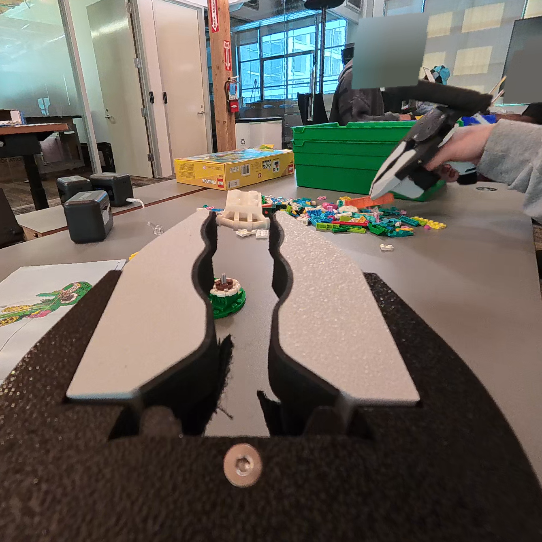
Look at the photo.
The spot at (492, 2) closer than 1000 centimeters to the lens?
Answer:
yes
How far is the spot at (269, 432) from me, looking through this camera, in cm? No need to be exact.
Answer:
The depth is 19 centimeters.
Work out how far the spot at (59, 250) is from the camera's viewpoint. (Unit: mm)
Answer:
It's 413 millimeters away.
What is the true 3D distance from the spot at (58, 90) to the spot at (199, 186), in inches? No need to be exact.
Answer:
The distance is about 151 inches.
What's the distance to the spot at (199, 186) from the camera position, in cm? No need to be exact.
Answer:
Maybe 77 centimeters.
